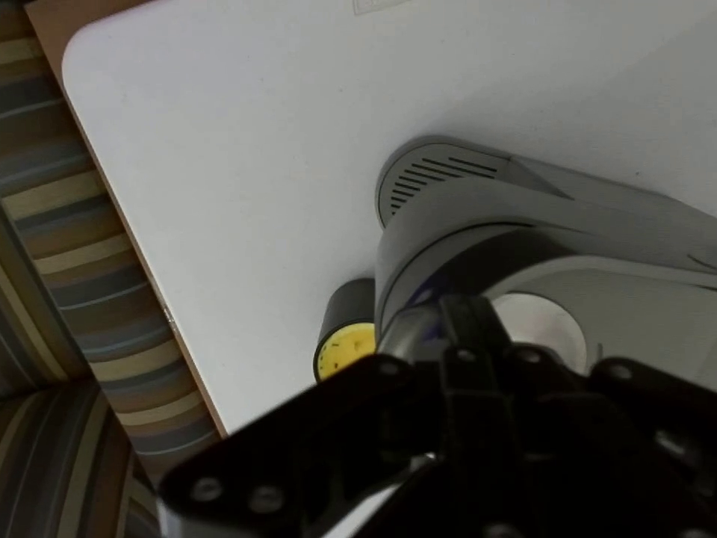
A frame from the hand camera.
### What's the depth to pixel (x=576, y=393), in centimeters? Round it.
11 centimeters

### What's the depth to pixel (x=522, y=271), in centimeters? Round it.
19 centimeters

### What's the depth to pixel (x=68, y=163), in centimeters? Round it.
57 centimeters

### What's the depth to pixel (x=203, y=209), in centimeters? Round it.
52 centimeters

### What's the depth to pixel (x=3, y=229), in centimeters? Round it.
80 centimeters

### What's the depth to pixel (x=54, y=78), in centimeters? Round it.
55 centimeters

